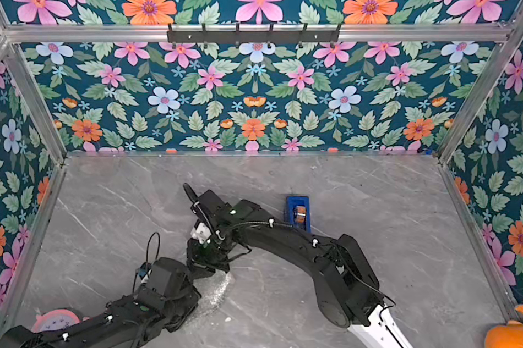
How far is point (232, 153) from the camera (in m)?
1.250
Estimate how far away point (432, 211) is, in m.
1.096
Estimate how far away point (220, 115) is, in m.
1.156
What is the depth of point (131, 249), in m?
1.024
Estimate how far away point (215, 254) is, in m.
0.869
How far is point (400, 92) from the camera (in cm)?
110.6
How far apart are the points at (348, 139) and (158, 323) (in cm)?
82.6
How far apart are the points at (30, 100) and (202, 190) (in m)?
0.519
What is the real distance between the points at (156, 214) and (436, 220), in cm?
75.7
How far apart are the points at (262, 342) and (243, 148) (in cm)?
60.2
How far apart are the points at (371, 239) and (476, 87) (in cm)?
49.1
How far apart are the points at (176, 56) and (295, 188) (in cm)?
47.8
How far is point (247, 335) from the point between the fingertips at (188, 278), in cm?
19.1
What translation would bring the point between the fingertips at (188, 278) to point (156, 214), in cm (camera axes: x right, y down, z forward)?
-10.2, -14.4, 13.0
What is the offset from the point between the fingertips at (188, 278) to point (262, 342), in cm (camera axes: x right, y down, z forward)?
16.9, 12.1, -8.6
